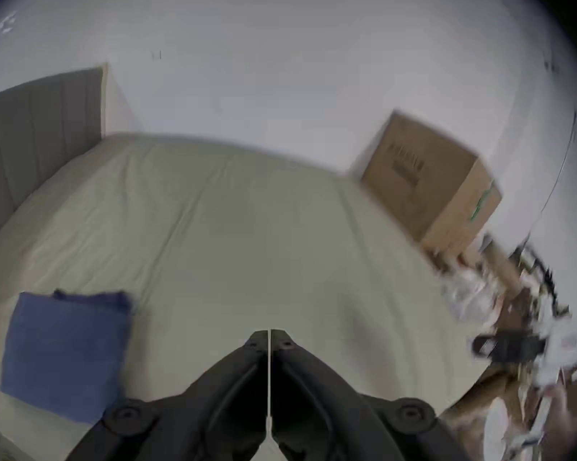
<question>Which has the larger distance to the camera, pixel x=287, y=253 or pixel x=438, y=173?</question>
<answer>pixel x=438, y=173</answer>
<question>What depth would a depth sensor at the camera report for pixel x=203, y=341? Report lengths in inches.</question>
<answer>roughly 9.7 in</answer>
<question>From the camera's viewpoint, is pixel x=277, y=168 closer in than pixel x=391, y=258?</question>
<answer>no</answer>
<question>For this image, is the camera closer to pixel x=422, y=390 or not, when compared with pixel x=400, y=187?</question>
<answer>yes</answer>
